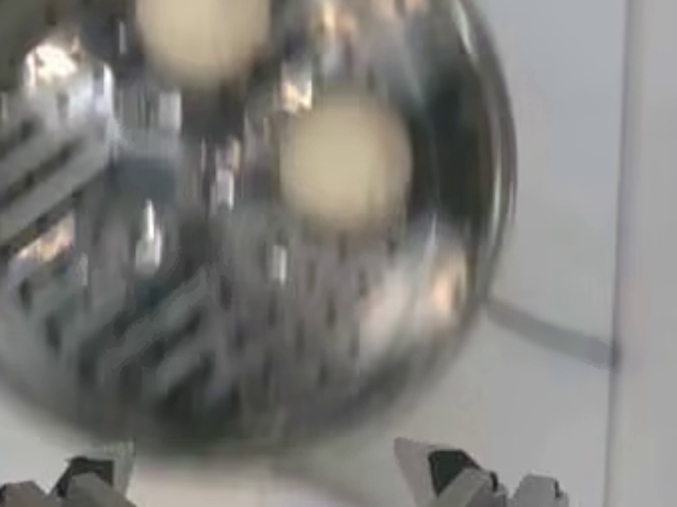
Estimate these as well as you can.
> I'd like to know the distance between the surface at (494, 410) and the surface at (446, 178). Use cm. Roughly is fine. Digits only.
27
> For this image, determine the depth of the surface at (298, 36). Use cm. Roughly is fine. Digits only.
39
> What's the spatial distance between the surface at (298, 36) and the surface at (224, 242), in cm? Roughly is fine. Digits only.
13
